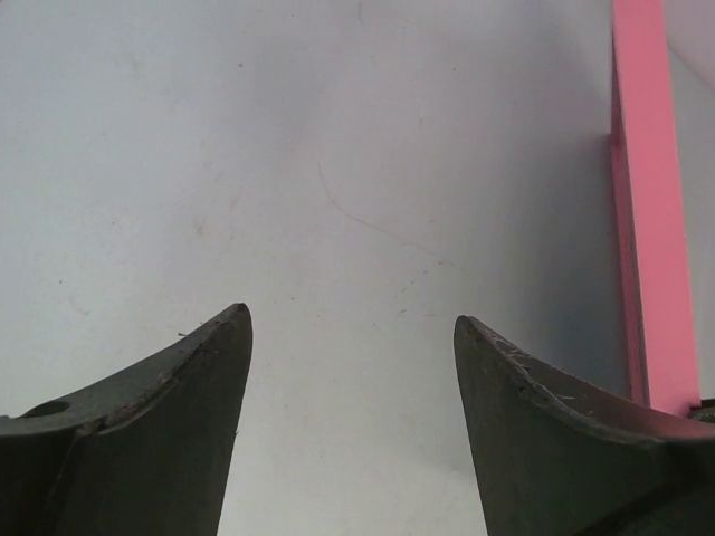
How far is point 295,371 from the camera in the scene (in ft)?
1.207

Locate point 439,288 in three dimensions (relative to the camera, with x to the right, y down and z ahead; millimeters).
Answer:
(73, 18, 428)

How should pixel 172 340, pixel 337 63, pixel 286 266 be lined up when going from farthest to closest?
pixel 337 63
pixel 286 266
pixel 172 340

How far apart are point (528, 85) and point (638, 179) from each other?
298 millimetres

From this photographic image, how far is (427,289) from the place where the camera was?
422mm

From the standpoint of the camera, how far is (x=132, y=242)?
1.071 ft

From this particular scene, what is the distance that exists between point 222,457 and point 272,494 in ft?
0.879

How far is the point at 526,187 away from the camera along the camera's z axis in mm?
480

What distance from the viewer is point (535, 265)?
1.566ft

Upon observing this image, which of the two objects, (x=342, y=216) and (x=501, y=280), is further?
(x=501, y=280)

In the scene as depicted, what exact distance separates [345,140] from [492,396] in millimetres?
325

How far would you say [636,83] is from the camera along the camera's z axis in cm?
23.7

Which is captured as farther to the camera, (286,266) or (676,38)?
(676,38)

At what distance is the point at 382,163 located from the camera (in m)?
0.412

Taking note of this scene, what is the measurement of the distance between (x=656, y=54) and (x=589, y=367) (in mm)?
349

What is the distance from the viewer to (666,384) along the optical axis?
0.222 metres

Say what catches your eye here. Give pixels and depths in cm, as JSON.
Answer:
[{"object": "pink frame rail", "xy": [652, 222], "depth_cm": 22.9}]

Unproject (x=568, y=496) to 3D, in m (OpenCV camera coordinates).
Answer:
(0.031, 0.033, 0.070)
